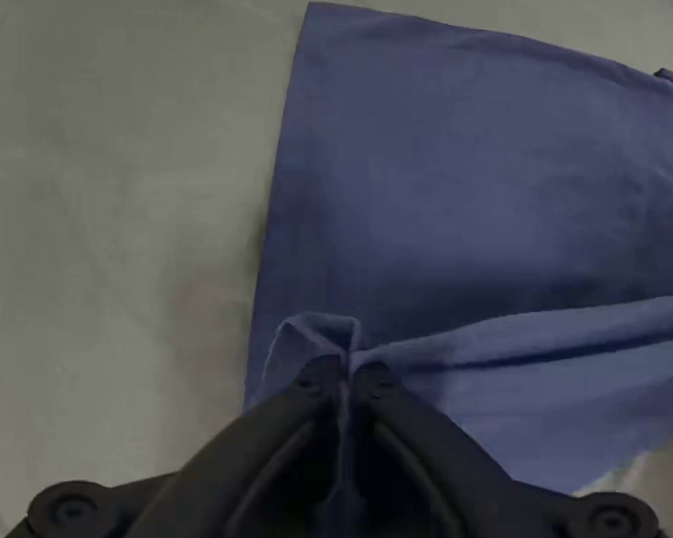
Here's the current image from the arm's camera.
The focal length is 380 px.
the depth at the surface at (47, 72) in m? 0.247 meters
the depth at the surface at (246, 58) in m? 0.265 meters
the depth at the surface at (575, 31) in m? 0.357 meters
